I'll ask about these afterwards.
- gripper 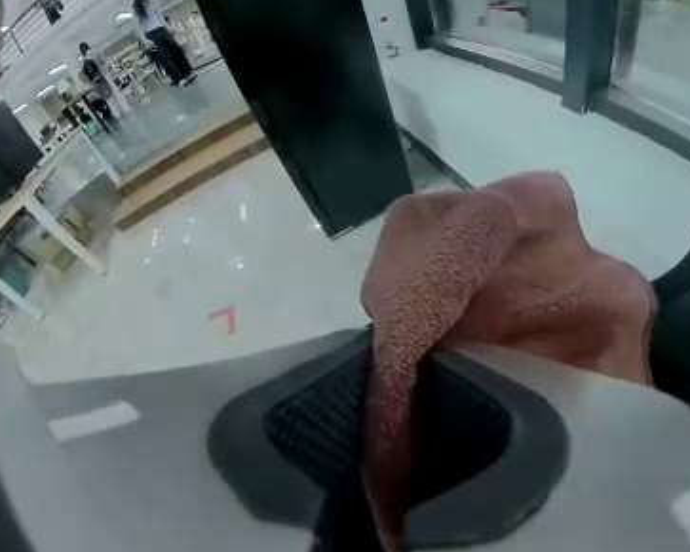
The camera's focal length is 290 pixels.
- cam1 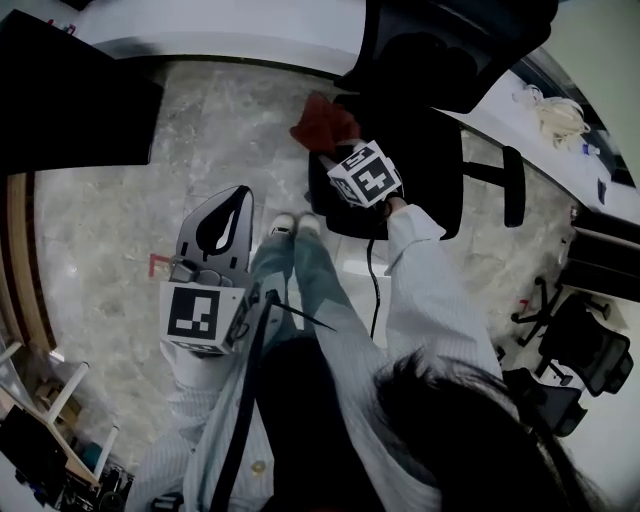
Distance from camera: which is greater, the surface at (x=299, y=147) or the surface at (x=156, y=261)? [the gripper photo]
The surface at (x=156, y=261)
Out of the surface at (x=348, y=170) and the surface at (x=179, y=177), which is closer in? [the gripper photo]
The surface at (x=348, y=170)
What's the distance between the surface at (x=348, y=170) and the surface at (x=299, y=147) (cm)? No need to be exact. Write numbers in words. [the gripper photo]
Nineteen centimetres
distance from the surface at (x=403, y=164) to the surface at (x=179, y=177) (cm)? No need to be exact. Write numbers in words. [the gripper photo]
One hundred seventy-four centimetres
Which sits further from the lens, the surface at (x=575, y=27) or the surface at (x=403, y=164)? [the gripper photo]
The surface at (x=403, y=164)
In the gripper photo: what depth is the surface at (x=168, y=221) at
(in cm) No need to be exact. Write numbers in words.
One hundred eighty centimetres
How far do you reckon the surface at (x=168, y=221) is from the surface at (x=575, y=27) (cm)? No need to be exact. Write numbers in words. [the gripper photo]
Two hundred twenty-four centimetres
